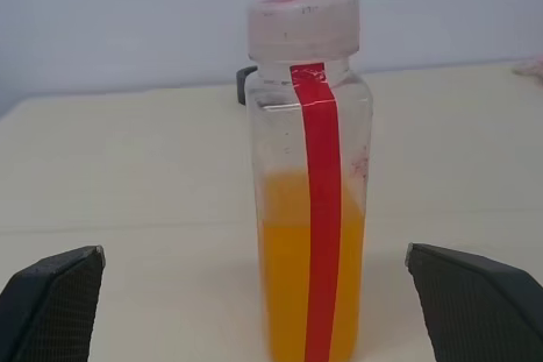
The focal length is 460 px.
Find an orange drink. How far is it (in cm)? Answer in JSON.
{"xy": [287, 278], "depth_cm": 18.4}
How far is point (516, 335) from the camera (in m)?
0.067
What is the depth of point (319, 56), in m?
0.150
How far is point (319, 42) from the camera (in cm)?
14.7
